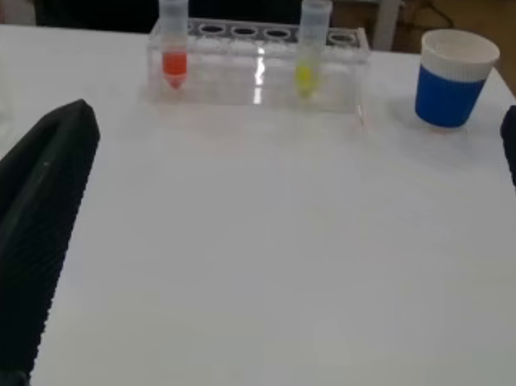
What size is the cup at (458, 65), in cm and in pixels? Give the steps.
Actual size: about 10.2 cm
Opposite edges: (452, 126), (462, 31)
Size in pixels = sqrt((462 - 452)^2 + (126 - 31)^2) = 96 px
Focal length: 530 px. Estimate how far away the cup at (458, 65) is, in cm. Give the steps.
Depth = focal length * actual size / size in pixels = 530 * 10.2 / 96 = 56.3 cm
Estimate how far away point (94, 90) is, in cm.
61.1
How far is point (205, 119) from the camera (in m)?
0.576
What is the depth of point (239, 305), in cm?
38.1
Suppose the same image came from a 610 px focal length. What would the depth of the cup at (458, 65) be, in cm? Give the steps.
Depth = focal length * actual size / size in pixels = 610 * 10.2 / 96 = 64.8 cm
